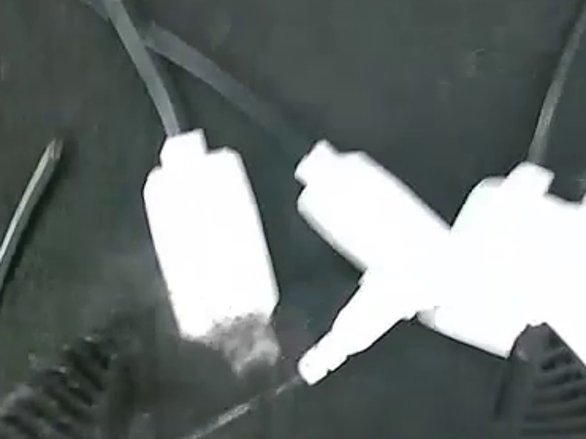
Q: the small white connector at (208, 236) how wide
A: Approx. 3.3 centimetres
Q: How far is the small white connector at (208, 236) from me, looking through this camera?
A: Approx. 21.9 centimetres
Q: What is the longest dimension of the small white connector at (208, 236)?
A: Approx. 6.1 centimetres
